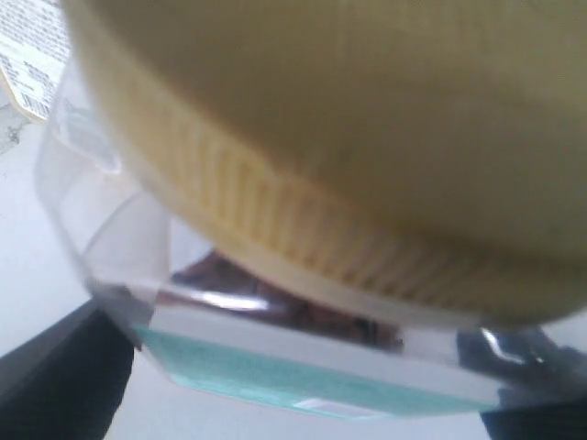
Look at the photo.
Point x=37, y=129: more than 0.4 m from the lens or not? (Y/N)
=> N
Point x=16, y=269: more than 0.3 m from the lens or not? (Y/N)
=> N
Point x=41, y=159: more than 0.3 m from the lens or not? (Y/N)
=> N
Point x=31, y=270: more than 0.08 m from the lens or not? (Y/N)
=> Y
